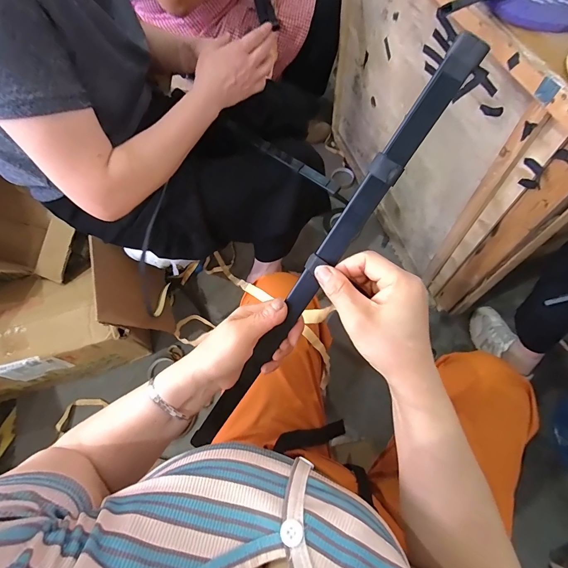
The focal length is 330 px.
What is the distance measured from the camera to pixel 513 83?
50.5cm

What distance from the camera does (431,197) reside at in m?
0.813

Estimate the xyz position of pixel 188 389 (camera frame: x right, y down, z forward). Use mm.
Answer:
(-89, 97, 305)

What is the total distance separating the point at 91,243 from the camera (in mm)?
781

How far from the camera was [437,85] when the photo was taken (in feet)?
0.733

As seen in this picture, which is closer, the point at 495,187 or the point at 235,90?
the point at 235,90

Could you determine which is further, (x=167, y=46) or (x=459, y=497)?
(x=167, y=46)

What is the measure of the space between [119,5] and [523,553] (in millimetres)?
1304

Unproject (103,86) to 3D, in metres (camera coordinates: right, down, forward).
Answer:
(-0.252, -0.277, 0.461)

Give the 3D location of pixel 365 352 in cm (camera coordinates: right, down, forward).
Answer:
(6.2, 5.2, 25.2)

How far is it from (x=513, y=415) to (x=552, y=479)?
548 mm

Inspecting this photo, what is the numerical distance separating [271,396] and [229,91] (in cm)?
46.1

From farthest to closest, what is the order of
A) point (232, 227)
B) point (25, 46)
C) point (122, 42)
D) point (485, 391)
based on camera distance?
point (232, 227) > point (122, 42) > point (485, 391) > point (25, 46)

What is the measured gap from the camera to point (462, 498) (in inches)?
10.16

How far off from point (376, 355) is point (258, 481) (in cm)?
13.1

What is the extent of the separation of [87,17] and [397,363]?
1.761ft

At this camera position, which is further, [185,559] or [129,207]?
[129,207]

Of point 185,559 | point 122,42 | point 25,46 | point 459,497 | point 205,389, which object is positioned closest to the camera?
point 185,559

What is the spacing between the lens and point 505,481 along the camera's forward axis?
15.94 inches

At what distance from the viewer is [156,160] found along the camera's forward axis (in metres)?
0.460

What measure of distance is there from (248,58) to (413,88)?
0.451m

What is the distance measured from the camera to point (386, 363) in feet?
0.813

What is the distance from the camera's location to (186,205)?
649 mm
